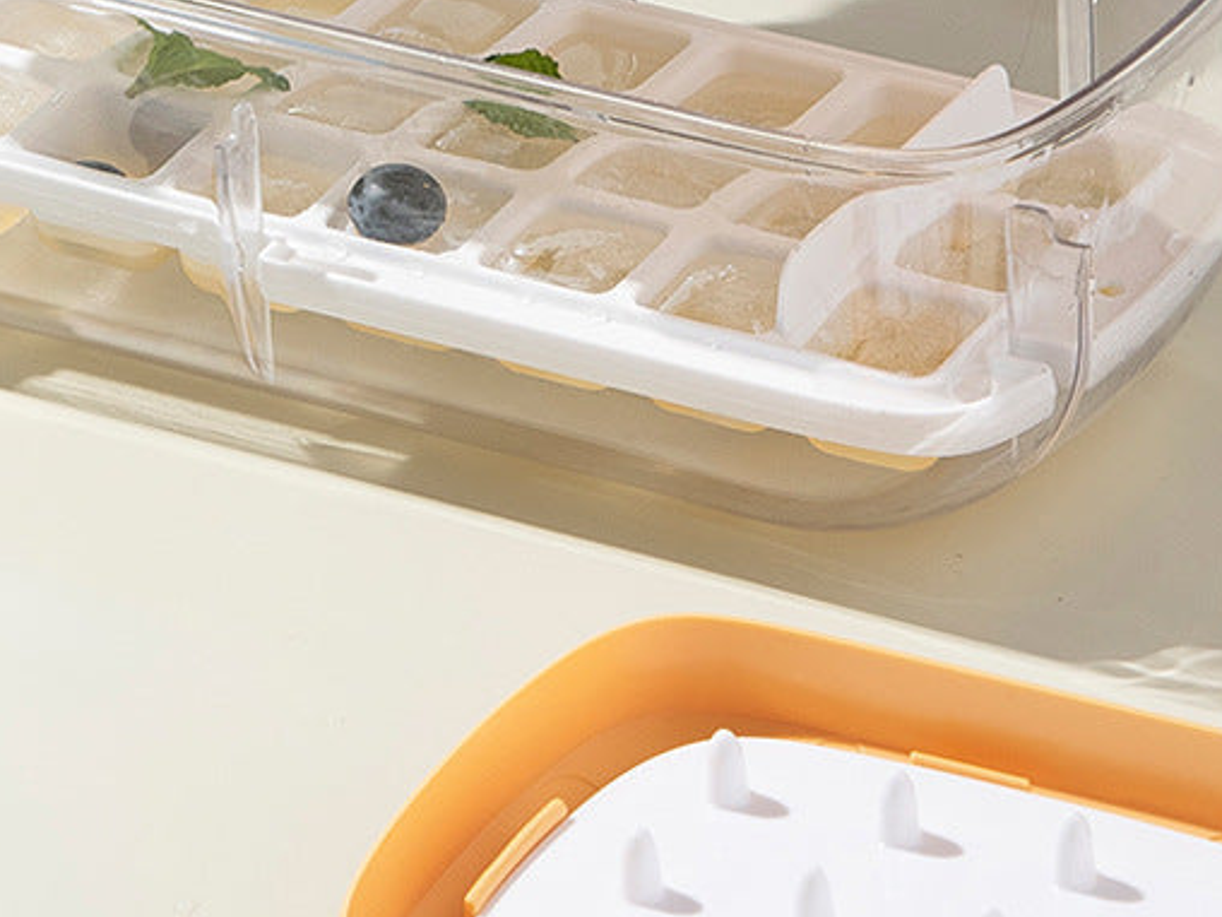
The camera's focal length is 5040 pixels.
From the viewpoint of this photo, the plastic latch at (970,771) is 0.759 m away.
